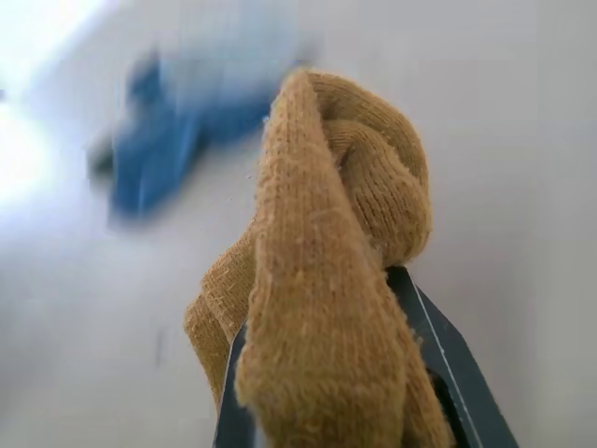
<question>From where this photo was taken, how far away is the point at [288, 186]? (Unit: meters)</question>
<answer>0.060 m.</answer>
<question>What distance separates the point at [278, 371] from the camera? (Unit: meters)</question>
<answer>0.053 m.</answer>
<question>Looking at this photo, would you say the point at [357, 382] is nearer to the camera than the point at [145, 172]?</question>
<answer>Yes.</answer>
